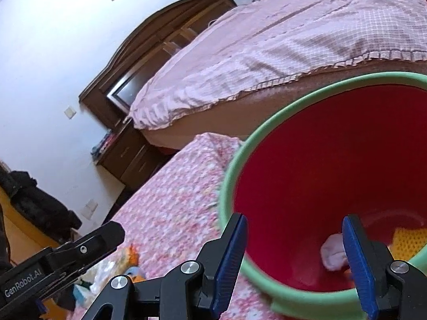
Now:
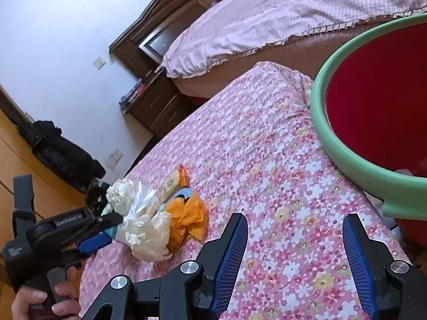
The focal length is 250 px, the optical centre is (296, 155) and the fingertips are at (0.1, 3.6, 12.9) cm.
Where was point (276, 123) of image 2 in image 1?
[200, 212]
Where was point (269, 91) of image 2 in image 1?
[199, 173]
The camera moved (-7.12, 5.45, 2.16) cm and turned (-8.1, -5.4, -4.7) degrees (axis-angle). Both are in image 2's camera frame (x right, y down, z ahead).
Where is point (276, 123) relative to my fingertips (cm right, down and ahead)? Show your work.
In image 1: (200, 212)
Lens distortion: too large to triangulate
Estimated depth ≈ 27.3 cm
Right of the camera = (x − centre x) × depth ÷ focal length = (276 − 296) × 27.3 ÷ 250 = -2.2 cm
Down from the camera = (y − centre y) × depth ÷ focal length = (123 − 155) × 27.3 ÷ 250 = -3.5 cm
Offset = (right, down, depth) − fingertips = (-2.2, -3.5, 27.3) − (0.1, 3.6, 12.9) = (-2.3, -7.1, 14.4) cm
Between the fingers? no
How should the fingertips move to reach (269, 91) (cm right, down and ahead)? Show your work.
In image 1: (199, 173)
Lens distortion: too large to triangulate
Estimated depth ≈ 33.4 cm
Right of the camera ≈ -3.8 cm
Down from the camera ≈ -8.7 cm
Offset = (right, down, depth) − fingertips = (-3.8, -8.7, 33.4) − (0.1, 3.6, 12.9) = (-3.9, -12.3, 20.5) cm
Between the fingers? no
